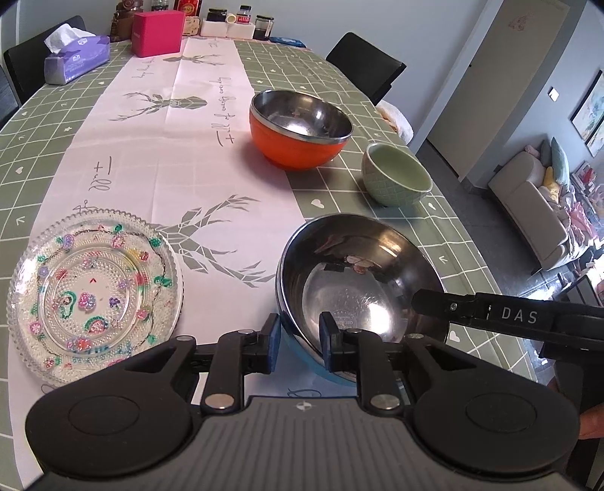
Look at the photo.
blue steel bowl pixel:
(362,287)
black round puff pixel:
not in view
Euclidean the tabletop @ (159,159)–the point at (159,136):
0.053 m
